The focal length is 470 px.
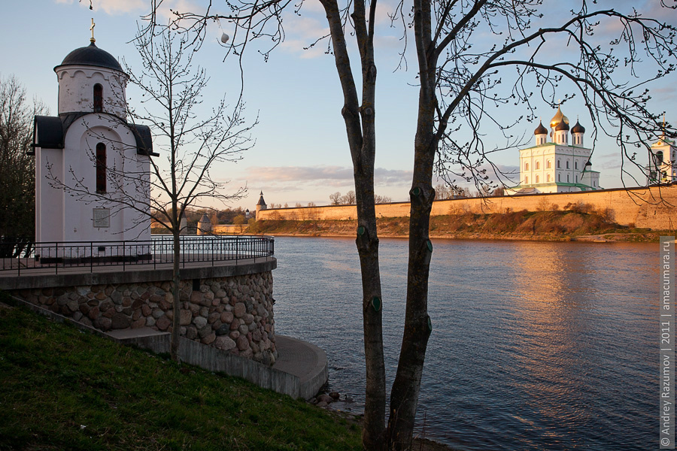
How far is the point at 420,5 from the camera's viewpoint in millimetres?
4637

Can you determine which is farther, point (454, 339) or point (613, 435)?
point (454, 339)

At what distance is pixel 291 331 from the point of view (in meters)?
18.1

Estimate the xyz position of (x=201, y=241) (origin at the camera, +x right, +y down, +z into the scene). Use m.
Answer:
(-3.65, 0.43, 12.61)

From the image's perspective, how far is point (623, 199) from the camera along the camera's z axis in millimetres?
66438

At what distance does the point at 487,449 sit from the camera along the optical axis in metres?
9.66

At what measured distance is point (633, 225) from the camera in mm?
63688

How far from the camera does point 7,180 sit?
18.4m

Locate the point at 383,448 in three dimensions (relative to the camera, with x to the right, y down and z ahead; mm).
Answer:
(458, 2285, 4859)

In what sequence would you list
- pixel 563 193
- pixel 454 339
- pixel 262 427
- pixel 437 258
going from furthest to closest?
pixel 563 193 → pixel 437 258 → pixel 454 339 → pixel 262 427

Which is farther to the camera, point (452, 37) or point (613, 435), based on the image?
point (613, 435)

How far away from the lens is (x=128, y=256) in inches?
517

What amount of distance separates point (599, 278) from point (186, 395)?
30612 millimetres

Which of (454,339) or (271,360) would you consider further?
(454,339)

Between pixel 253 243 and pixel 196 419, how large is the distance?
8316mm

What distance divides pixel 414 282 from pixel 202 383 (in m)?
4.13

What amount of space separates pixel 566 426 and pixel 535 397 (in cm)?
153

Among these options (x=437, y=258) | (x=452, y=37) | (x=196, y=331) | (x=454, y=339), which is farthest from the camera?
(x=437, y=258)

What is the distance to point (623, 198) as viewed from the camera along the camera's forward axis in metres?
66.4

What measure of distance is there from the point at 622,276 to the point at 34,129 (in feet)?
107

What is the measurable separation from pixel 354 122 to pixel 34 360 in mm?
4448

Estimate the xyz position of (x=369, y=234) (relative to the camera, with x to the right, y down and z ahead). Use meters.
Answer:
(0.31, 0.09, 4.69)

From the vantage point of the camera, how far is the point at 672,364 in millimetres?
14188
